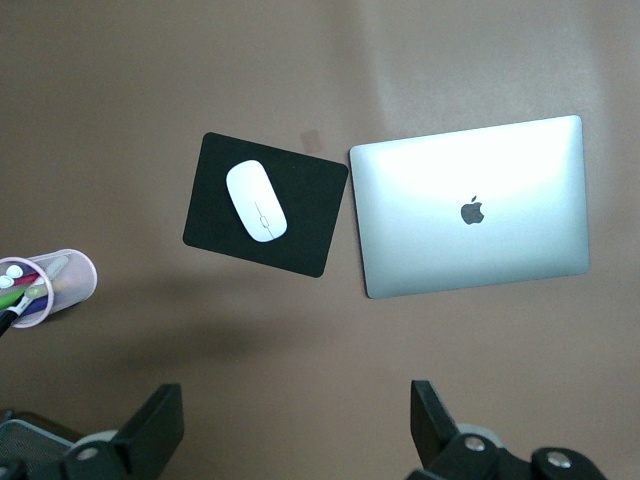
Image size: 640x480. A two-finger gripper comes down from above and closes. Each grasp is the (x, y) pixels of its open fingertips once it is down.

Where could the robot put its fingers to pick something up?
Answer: [[233, 212], [282, 190]]

